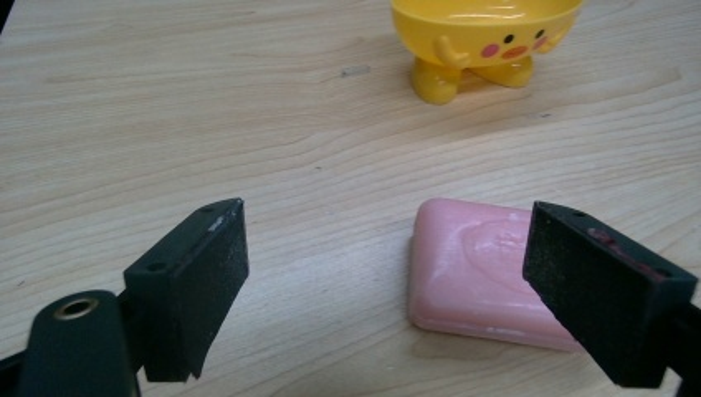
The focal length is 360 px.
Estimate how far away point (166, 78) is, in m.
0.238
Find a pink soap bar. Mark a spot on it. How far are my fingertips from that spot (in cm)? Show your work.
Where the fingertips would meet: pixel (381, 222), depth ≈ 11.4 cm
Pink soap bar: pixel (473, 300), depth ≈ 13.1 cm
Ahead = object depth − fingertip depth = 13.1 − 11.4 = 1.7 cm
Right of the fingertips ≈ 3.5 cm
Down from the fingertips ≈ 3.0 cm
Distance = √(ahead² + right² + down²) = √(1.7² + 3.5² + 3.0²) = 4.9 cm
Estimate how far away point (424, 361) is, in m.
0.143
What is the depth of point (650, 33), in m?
0.307
